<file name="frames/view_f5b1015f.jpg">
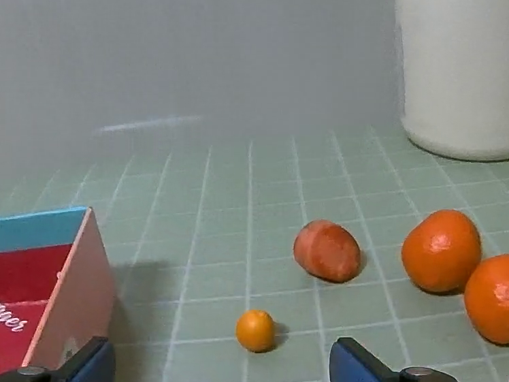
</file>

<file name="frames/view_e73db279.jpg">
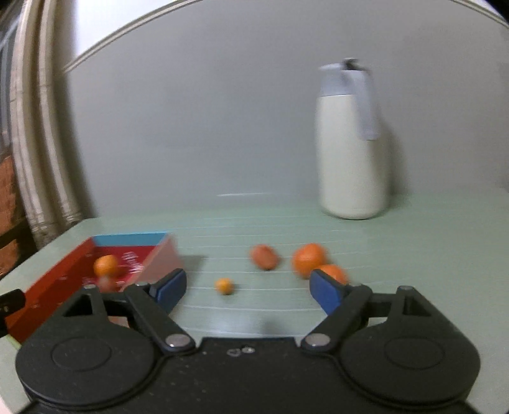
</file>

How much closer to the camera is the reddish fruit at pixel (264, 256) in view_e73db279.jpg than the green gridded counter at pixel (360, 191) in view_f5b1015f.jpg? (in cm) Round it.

6 cm

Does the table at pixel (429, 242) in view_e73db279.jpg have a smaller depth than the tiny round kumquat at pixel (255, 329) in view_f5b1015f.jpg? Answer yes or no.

No

